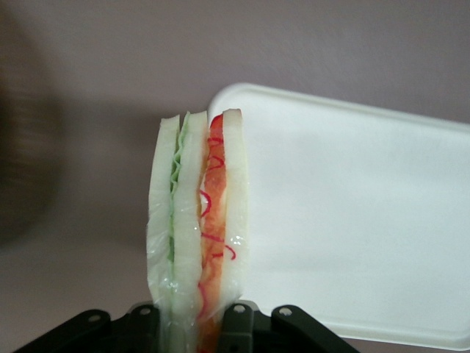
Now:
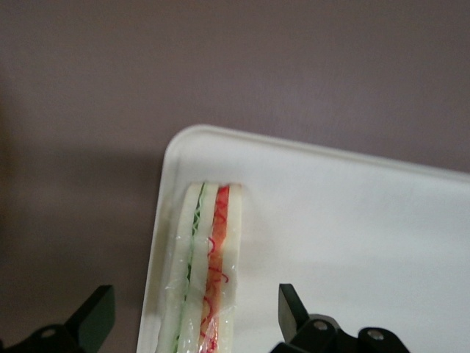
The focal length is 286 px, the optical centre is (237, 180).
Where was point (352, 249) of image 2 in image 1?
[376, 198]
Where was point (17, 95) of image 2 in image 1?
[60, 53]
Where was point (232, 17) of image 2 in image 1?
out of view
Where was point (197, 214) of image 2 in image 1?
moved
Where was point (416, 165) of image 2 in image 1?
[444, 121]
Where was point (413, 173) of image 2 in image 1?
[439, 128]
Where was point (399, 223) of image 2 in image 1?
[421, 175]
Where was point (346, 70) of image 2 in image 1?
[386, 24]
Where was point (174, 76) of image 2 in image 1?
[215, 32]
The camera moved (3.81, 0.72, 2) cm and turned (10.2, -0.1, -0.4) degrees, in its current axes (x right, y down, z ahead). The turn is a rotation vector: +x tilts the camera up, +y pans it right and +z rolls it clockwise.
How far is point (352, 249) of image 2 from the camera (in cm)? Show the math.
Same point in image 1: (376, 198)
Lens distortion: small
Corrected for the turn = (376, 198) rotated by (-10.2, 0.1, 0.4) degrees = (380, 251)
Parallax in x = 380 - 352 = 28 px
Pixels from centre = 380 - 237 = 143 px
Depth = (focal length · move right - pixels from centre · move ahead) / parallax = (286 · 3.81 - 143 · 2) / 28 = (1089.66 - 286) / 28 = 803.66 / 28 = 28.7 cm
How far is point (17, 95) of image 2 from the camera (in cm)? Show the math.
Same point in image 1: (60, 53)
Lens distortion: small
Corrected for the turn = (60, 53) rotated by (-10.2, 0.1, 0.4) degrees = (72, 109)
Parallax in x = 72 - 17 = 55 px
Pixels from centre = 72 - 237 = -165 px
Depth = (focal length · move right - pixels from centre · move ahead) / parallax = (286 · 3.81 - (-165) · 2) / 55 = (1089.66 - (-330)) / 55 = 1419.66 / 55 = 25.8 cm
